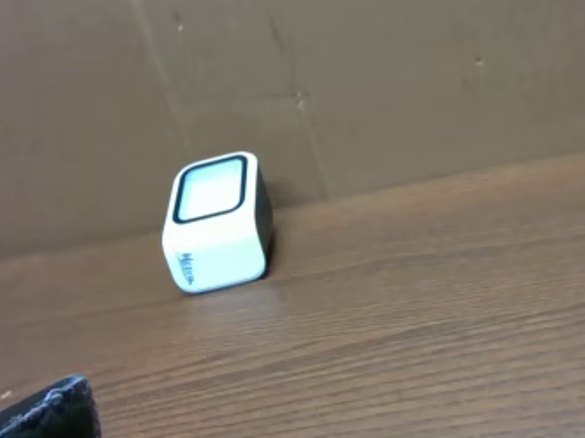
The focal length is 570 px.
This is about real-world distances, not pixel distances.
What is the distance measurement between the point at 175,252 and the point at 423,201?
0.25 meters

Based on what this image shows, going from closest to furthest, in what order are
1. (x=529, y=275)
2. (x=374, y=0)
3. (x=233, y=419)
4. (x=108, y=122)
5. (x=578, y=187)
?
(x=233, y=419) → (x=529, y=275) → (x=578, y=187) → (x=374, y=0) → (x=108, y=122)

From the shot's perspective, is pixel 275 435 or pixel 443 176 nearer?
pixel 275 435

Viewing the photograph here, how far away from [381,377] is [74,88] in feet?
1.64

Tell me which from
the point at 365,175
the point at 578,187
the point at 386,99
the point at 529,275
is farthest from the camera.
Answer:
the point at 365,175

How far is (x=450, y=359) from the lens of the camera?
1.197 feet

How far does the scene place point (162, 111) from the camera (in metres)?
0.67

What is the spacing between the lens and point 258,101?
0.63 meters

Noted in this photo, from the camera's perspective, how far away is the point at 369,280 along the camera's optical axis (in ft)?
1.58

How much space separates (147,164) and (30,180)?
161mm

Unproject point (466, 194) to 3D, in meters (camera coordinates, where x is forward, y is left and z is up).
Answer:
(0.565, -0.177, 0.025)

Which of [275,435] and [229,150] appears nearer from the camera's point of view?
[275,435]

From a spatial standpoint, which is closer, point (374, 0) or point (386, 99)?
point (374, 0)

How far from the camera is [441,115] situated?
0.59 m

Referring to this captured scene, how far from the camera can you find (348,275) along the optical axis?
497 mm

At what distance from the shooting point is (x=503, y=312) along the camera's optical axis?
387mm

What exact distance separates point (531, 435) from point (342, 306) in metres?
0.19

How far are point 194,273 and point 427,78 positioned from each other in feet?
0.99

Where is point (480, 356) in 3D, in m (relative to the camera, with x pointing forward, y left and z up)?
(0.359, -0.121, -0.089)

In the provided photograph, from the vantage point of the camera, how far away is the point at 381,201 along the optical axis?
0.61 m

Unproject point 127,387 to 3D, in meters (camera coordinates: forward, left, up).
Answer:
(0.458, 0.123, -0.128)

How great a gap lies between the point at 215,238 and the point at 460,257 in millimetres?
216

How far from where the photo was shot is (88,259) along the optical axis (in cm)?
72.1
